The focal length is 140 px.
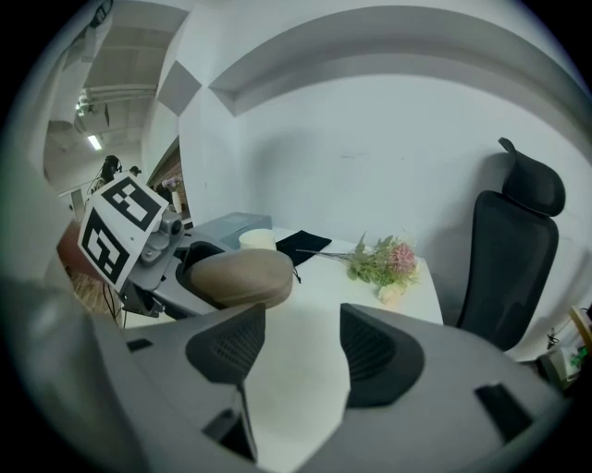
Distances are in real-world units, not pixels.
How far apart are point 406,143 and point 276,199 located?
1.783 feet

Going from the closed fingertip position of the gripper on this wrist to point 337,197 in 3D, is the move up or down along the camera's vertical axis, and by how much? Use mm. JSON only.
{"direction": "up", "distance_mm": 193}

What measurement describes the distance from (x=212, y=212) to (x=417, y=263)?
807 millimetres

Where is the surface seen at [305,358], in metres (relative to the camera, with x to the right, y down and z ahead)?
(0.007, 0.173, 0.158)

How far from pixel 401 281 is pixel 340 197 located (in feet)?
1.114

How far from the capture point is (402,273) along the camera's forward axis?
22.6cm

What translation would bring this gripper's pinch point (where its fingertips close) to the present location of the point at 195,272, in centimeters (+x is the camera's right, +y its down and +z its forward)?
(-10.9, -1.2, 2.3)

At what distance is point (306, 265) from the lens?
0.360 m

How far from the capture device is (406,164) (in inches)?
13.11

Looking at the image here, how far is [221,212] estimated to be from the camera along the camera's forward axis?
0.671 meters

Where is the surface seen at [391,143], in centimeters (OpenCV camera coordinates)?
(27.6, -28.1, 33.2)

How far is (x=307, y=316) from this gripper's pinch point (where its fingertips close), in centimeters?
14.9

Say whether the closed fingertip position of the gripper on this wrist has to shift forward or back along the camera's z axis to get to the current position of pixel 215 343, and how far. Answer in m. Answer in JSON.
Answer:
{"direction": "back", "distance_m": 0.059}

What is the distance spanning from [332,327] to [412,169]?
467 millimetres

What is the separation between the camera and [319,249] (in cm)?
42.0

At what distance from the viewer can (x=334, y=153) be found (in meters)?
0.433

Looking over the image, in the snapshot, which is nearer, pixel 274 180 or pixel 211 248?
pixel 211 248

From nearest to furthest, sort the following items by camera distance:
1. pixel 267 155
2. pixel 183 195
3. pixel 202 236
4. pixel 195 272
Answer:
pixel 195 272, pixel 202 236, pixel 267 155, pixel 183 195

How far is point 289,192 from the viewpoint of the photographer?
0.576 m

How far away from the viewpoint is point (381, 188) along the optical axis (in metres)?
0.398

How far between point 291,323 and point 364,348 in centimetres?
17.8

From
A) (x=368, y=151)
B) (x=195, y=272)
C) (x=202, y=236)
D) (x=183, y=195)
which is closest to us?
(x=195, y=272)

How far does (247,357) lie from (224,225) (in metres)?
0.501

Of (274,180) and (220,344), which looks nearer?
(220,344)

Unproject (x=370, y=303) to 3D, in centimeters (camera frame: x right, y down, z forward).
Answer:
(13.4, 13.0, 23.6)

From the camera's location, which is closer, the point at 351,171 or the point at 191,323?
the point at 191,323

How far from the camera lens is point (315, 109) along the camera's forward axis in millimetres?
395
